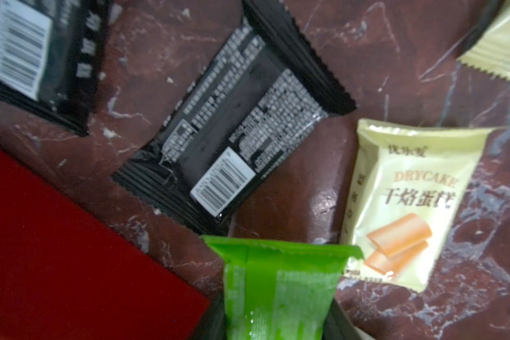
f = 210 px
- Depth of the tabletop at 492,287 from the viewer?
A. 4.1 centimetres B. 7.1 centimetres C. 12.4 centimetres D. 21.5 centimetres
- C.
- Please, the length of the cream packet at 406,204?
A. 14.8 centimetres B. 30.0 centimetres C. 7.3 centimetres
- C.
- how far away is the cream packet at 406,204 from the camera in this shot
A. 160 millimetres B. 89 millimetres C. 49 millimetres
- B.
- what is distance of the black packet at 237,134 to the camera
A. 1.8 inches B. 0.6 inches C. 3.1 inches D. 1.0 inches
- C.
